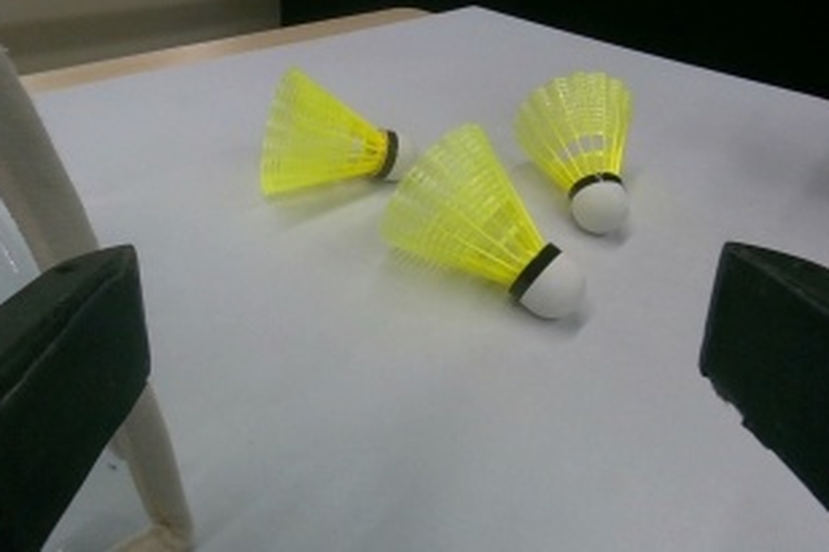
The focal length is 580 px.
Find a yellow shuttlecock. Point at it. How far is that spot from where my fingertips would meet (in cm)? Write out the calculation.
Where the fingertips would meet: pixel (417, 262), depth ≈ 11.2 cm
Yellow shuttlecock: pixel (571, 125), depth ≈ 30.0 cm
Forward = object depth - fingertip depth = 30.0 - 11.2 = 18.8 cm
Right of the fingertips ≈ 9.8 cm
Down from the fingertips ≈ -6.0 cm
Distance = √(forward² + right² + down²) = √(18.8² + 9.8² + (-6.0)²) = 22.0 cm
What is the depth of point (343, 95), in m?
0.422
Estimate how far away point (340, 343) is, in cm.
21.5
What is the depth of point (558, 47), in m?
0.563
